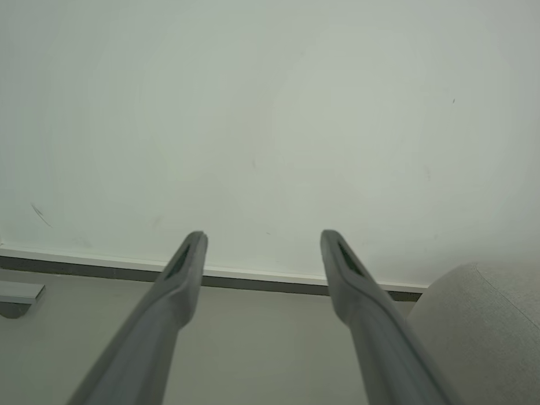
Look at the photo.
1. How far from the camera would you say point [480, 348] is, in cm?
Point [480, 348] sits about 47.4 centimetres away.
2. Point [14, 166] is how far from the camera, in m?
Around 0.568 metres.
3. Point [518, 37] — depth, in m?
0.591 metres, roughly.
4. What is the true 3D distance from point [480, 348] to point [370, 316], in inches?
Approximately 22.4 inches.
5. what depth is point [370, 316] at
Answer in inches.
The camera is 2.8 inches from point [370, 316].
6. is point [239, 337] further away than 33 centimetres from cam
yes
